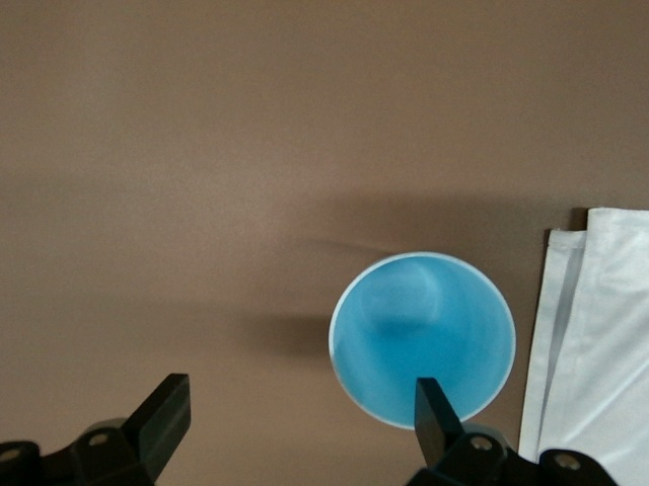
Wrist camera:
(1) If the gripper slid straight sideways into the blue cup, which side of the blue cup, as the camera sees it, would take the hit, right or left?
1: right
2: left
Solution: 2: left
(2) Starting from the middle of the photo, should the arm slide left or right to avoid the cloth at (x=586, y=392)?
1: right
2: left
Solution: 2: left
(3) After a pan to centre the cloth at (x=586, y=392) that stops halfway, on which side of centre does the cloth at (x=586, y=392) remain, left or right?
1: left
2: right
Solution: 2: right
